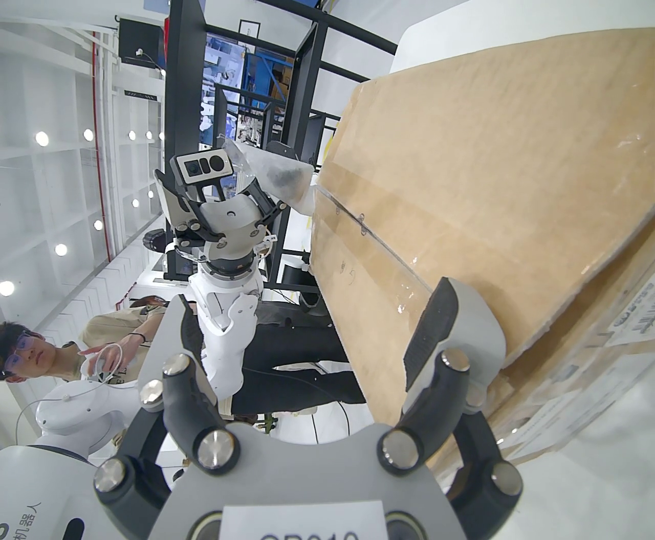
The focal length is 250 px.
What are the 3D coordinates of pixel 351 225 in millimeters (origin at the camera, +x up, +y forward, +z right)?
(41, 237, 29)

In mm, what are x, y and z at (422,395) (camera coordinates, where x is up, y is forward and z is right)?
(-36, 70, 29)

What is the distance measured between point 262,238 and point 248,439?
0.254 m

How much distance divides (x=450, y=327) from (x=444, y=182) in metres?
0.083

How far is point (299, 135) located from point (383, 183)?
0.622 metres

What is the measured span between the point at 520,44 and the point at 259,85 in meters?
3.690

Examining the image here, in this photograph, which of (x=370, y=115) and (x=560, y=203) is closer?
(x=560, y=203)

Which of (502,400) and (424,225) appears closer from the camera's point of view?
(502,400)

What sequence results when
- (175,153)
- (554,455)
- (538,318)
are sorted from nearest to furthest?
(538,318) → (554,455) → (175,153)

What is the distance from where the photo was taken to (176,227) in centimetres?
21.6

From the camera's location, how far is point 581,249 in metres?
0.073

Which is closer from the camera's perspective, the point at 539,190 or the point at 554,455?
the point at 539,190

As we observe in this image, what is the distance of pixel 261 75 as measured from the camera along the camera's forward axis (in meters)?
2.915

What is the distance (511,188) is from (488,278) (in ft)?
0.128

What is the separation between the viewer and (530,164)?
0.304ft

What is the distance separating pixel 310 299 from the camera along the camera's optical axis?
4.981 feet

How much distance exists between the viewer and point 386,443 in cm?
5.7

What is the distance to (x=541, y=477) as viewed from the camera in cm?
20.9

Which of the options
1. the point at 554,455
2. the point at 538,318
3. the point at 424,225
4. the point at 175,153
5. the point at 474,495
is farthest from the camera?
the point at 175,153

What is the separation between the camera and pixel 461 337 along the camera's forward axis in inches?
3.03

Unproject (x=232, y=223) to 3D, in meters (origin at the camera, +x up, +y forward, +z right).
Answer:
(0.046, 0.257, -0.092)

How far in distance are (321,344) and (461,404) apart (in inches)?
38.68

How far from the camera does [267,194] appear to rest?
264 mm
